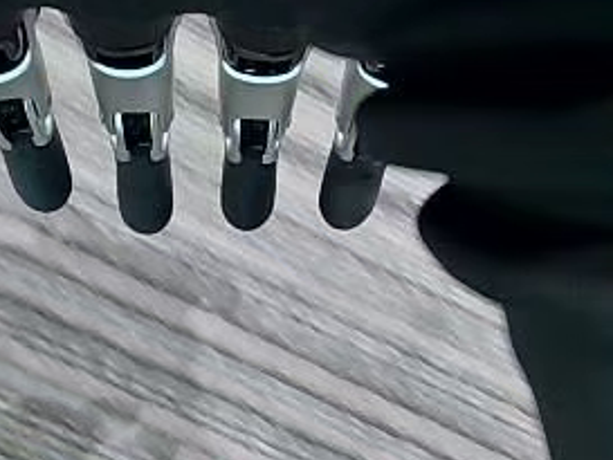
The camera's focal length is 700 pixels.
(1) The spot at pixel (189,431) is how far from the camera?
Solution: roughly 0.193 m
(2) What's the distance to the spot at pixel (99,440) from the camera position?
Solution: roughly 0.181 m
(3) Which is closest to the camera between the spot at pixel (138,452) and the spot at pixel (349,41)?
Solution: the spot at pixel (349,41)
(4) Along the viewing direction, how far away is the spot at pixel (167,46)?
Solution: roughly 0.135 m
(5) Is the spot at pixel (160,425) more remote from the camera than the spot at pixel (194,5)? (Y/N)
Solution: Y
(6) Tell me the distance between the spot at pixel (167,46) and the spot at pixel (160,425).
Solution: roughly 0.105 m
